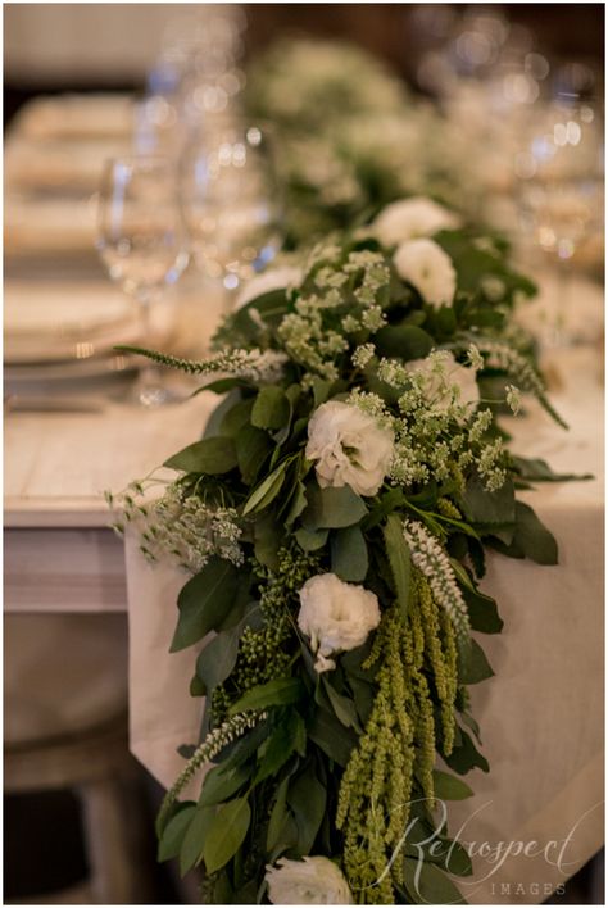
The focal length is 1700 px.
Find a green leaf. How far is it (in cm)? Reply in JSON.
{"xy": [398, 561], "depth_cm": 118.3}
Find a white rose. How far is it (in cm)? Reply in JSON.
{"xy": [349, 448], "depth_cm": 122.2}
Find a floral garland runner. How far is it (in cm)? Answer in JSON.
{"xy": [348, 563], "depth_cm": 120.2}
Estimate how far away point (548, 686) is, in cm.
137.2
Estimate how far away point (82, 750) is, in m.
1.783
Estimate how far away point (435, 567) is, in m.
1.190
